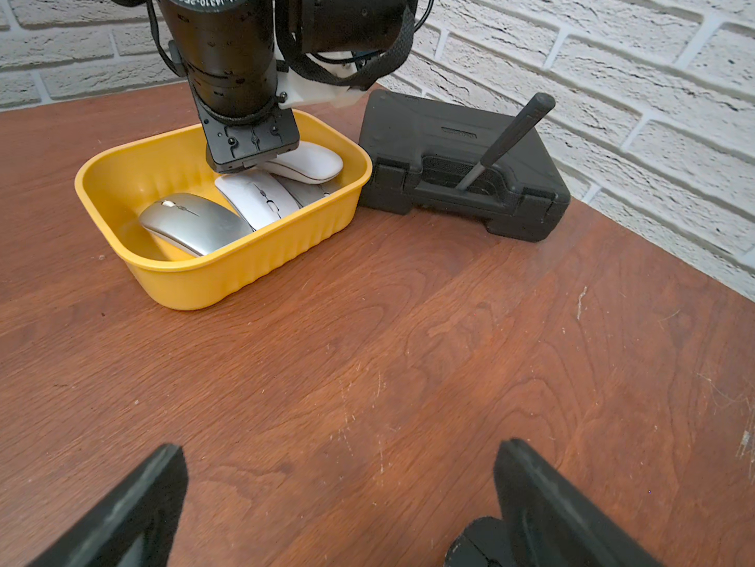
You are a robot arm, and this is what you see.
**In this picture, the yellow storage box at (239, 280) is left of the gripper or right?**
Left

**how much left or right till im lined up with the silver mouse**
Left by 136 mm

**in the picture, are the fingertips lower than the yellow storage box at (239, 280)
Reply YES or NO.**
YES

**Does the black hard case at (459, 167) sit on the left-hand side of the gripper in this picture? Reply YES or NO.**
NO

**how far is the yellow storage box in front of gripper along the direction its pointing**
189 mm

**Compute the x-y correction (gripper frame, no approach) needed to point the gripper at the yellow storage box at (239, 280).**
Left by 87 mm; down by 52 mm

